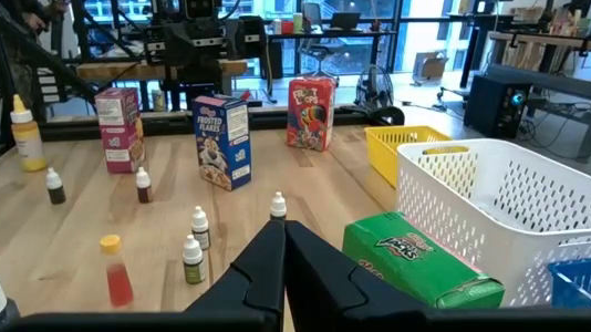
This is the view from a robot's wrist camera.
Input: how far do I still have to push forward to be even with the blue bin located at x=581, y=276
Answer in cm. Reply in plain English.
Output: In the gripper's forward direction, the gap from the tips to the blue bin measures 14 centimetres.
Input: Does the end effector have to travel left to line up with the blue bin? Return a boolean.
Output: False
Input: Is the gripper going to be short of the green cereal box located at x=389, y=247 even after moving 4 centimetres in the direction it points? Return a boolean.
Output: True
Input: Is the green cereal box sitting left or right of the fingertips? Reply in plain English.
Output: Relative to the gripper, the green cereal box is on the right.
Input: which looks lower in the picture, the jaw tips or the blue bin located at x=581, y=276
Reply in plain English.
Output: The blue bin located at x=581, y=276 is lower in the picture.
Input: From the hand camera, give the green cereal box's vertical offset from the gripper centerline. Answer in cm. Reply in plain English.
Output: Aligning the fingers with the green cereal box, as seen in the wrist camera, takes a vertical move of 4 centimetres down.
